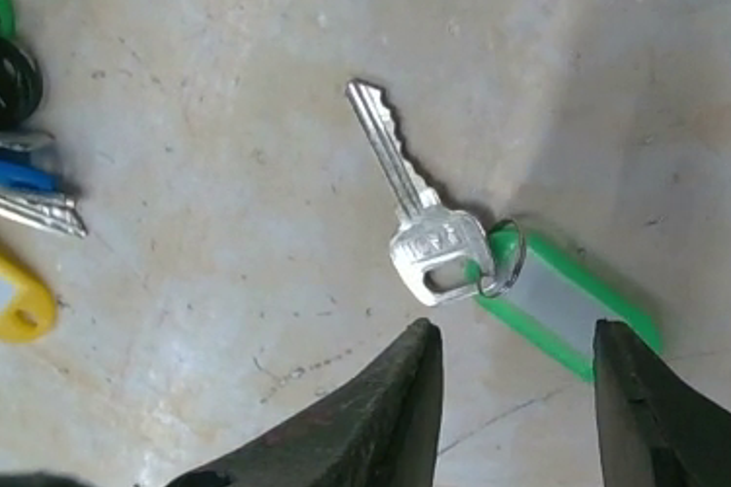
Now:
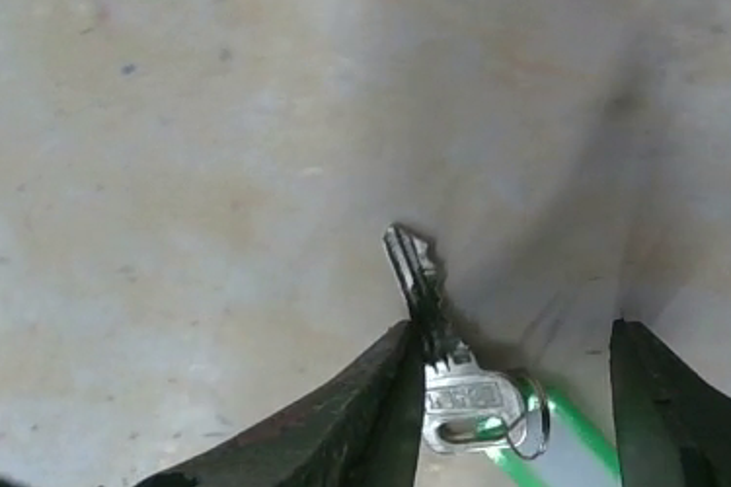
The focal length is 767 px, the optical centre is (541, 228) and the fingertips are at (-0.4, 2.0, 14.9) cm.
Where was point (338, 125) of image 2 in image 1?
[415, 7]
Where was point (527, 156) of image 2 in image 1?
[571, 22]
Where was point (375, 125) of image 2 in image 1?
[445, 5]
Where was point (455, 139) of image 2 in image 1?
[509, 11]
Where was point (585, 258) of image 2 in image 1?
[633, 122]
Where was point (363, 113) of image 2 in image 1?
out of view
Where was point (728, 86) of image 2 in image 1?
out of view
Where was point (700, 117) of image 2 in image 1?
out of view
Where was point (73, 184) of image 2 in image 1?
[218, 77]
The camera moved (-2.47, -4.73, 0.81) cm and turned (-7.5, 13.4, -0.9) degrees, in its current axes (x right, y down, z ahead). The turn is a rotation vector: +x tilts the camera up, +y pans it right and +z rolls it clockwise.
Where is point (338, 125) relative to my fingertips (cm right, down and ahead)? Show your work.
In image 1: (415, 7)
Lens distortion: small
With the camera's turn undone = (415, 7) rotated by (7.5, -13.4, 0.9) degrees = (212, -131)
Disparity in y = -131 - 125 = -256 px
Pixels from centre = -131 - 228 = -359 px
Depth = (focal length * move down - pixels from centre * move ahead) / disparity = (767 * (-4.73) - (-359) * 0.81) / (-256) = (-3627.91 - (-290.79)) / (-256) = -3337.12 / (-256) = 13.0 cm
Right of the camera = (x - centre x) * depth / focal length = (338 - 541) * 13.0 / 767 = -3.4 cm
Down from the camera = (y - centre y) * depth / focal length = (125 - 228) * 13.0 / 767 = -1.7 cm
Offset = (right, down, depth) - fingertips = (-3.4, -1.7, 13.0) - (-0.4, 2.0, 14.9) = (-3.0, -3.7, -1.9) cm
Between the fingers? no
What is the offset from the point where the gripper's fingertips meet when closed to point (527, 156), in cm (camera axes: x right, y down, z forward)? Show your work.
In image 1: (571, 22)
Lens distortion: small
With the camera's turn undone = (571, 22) rotated by (7.5, -13.4, 0.9) degrees = (391, -97)
Disparity in y = -97 - 156 = -253 px
Pixels from centre = -97 - 228 = -325 px
Depth = (focal length * move down - pixels from centre * move ahead) / disparity = (767 * (-4.73) - (-325) * 0.81) / (-253) = (-3627.91 - (-263.25)) / (-253) = -3364.66 / (-253) = 13.3 cm
Right of the camera = (x - centre x) * depth / focal length = (527 - 541) * 13.3 / 767 = -0.2 cm
Down from the camera = (y - centre y) * depth / focal length = (156 - 228) * 13.3 / 767 = -1.2 cm
Offset = (right, down, depth) - fingertips = (-0.2, -1.2, 13.3) - (-0.4, 2.0, 14.9) = (0.2, -3.2, -1.6) cm
Between the fingers? no
